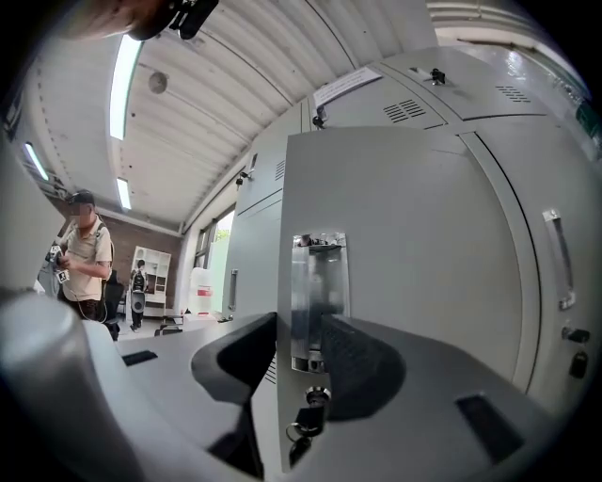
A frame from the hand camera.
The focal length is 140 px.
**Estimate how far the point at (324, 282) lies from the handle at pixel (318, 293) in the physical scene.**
About 0.9 cm.

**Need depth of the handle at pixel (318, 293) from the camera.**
About 10.6 cm.

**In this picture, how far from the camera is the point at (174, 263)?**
About 320.5 cm.

